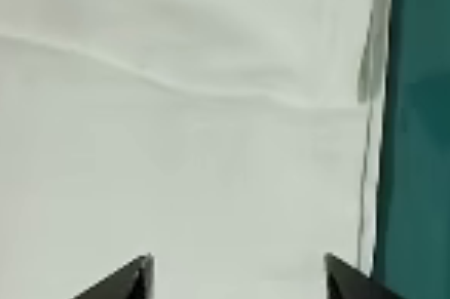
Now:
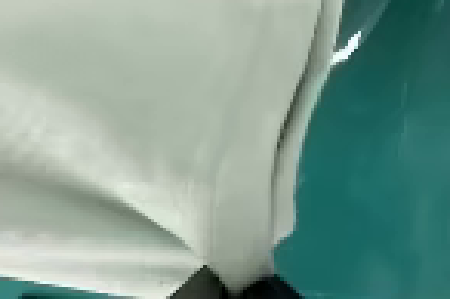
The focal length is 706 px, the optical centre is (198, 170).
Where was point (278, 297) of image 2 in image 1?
on the gripper
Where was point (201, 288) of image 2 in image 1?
on the gripper
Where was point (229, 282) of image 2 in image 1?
on the gripper
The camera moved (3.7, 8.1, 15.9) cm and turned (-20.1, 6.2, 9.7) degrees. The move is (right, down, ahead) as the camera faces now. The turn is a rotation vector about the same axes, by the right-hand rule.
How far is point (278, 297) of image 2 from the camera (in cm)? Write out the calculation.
Match in image 1: it moves with the camera, so can't triangulate
Depth ≈ 14.1 cm
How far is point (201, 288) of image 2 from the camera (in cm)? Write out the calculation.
Match in image 1: it moves with the camera, so can't triangulate
Depth ≈ 14.6 cm
